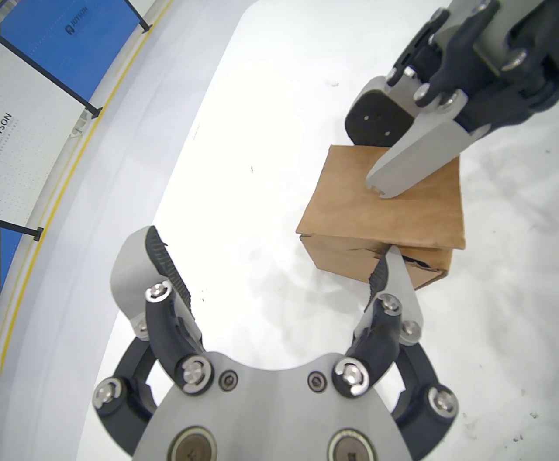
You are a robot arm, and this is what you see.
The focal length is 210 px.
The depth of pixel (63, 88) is 187.1 centimeters.
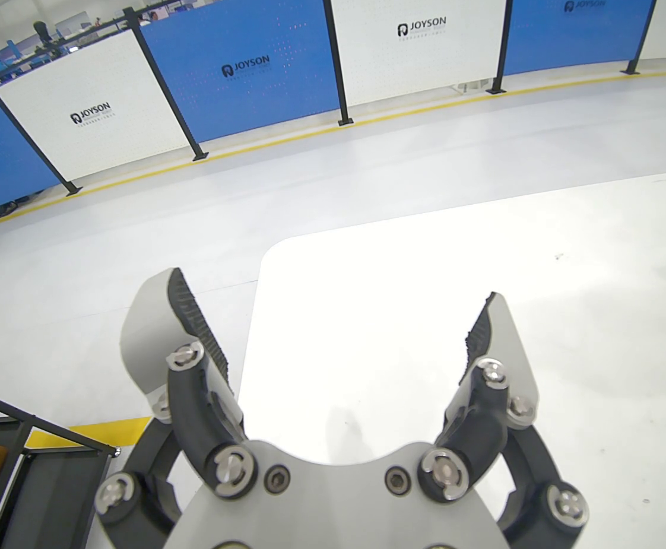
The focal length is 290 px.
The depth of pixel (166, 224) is 203.6 centimeters.
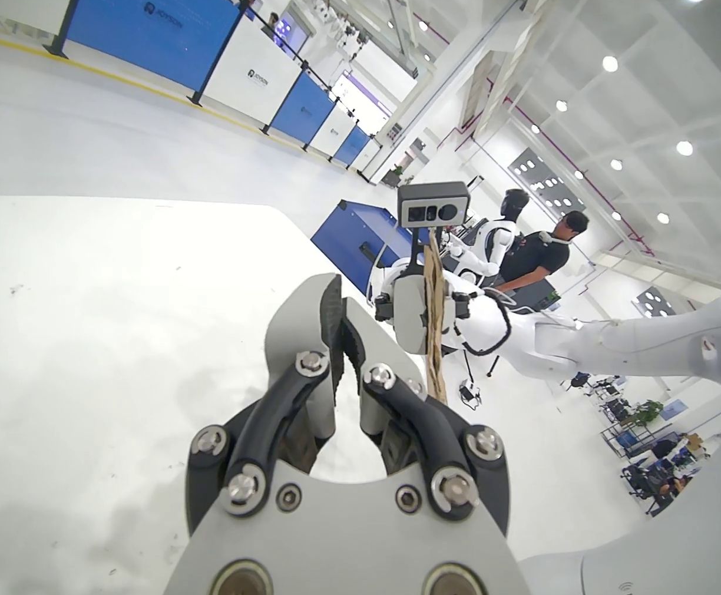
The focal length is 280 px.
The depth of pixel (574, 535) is 248.1 centimeters.
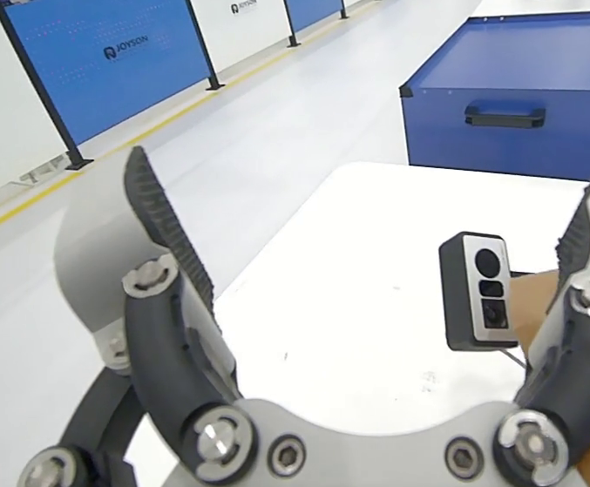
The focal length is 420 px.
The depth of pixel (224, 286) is 169.8 centimeters.
